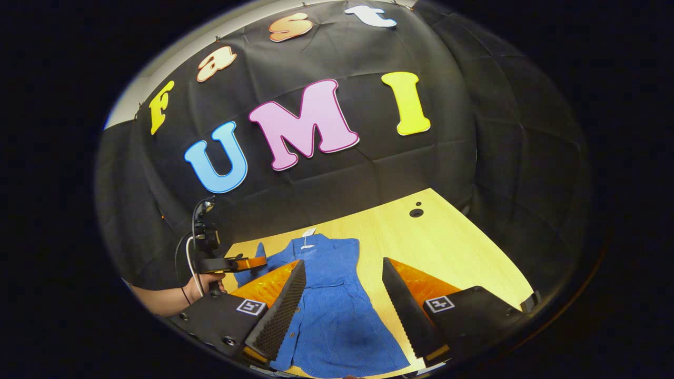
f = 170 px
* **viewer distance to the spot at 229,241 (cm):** 80.8
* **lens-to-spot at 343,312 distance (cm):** 29.7
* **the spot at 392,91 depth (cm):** 49.6
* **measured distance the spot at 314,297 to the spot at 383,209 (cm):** 48.6
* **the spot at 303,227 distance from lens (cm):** 78.7
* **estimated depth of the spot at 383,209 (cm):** 70.9
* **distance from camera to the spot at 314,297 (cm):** 37.8
